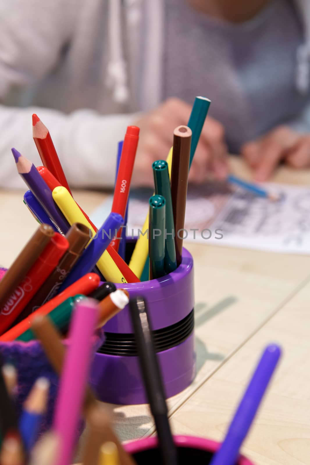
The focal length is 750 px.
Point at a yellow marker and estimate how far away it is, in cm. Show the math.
Position in the image: (144, 238)
Edge pixels: (134, 273), (172, 147)
Span in the image = √((172 - 134)² + (273 - 147)²) = 132 px
Physical span ≈ 9.4 cm
Depth = focal length · physical span / span in the image = 750 · 9.4 / 132 = 53.4 cm
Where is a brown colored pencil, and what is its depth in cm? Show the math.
Position in the image: (179, 183)
Edge pixels: (178, 265), (182, 126)
Span in the image = √((182 - 178)² + (265 - 126)²) = 139 px
Physical span ≈ 9.1 cm
Depth = focal length · physical span / span in the image = 750 · 9.1 / 139 = 49.1 cm
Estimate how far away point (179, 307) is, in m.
0.511
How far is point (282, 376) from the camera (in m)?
0.556
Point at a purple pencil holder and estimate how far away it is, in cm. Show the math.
Position in the image: (166, 336)
Edge pixels: (116, 402), (191, 256)
Span in the image = √((191 - 116)² + (402 - 256)²) = 164 px
Physical span ≈ 11.3 cm
Depth = focal length · physical span / span in the image = 750 · 11.3 / 164 = 51.7 cm
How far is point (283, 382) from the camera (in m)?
0.549
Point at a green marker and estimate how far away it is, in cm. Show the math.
Position in the image: (169, 219)
Edge pixels: (160, 160), (172, 271)
Span in the image = √((172 - 160)² + (271 - 160)²) = 112 px
Physical span ≈ 7.0 cm
Depth = focal length · physical span / span in the image = 750 · 7.0 / 112 = 46.9 cm
